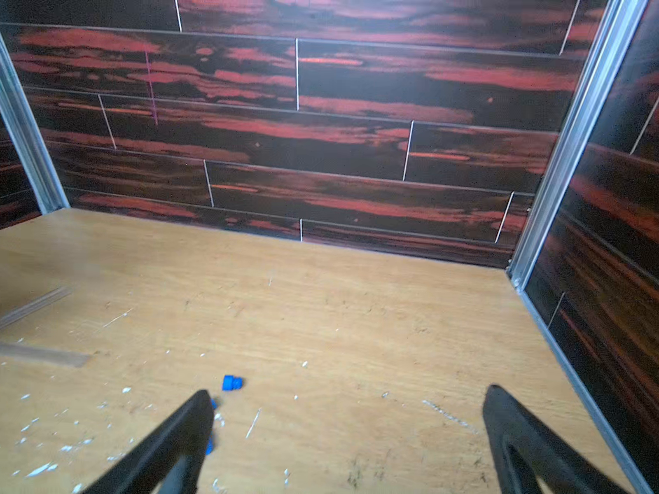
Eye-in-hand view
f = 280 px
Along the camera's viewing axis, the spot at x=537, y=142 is 498 mm out.
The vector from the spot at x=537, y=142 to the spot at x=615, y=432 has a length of 438 mm.
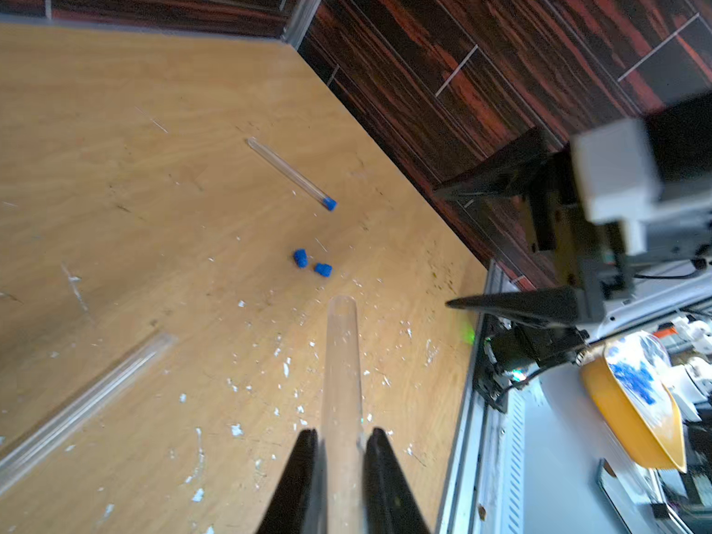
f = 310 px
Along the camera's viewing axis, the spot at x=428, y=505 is 356 mm out.
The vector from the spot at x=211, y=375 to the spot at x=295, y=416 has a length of 91 mm.
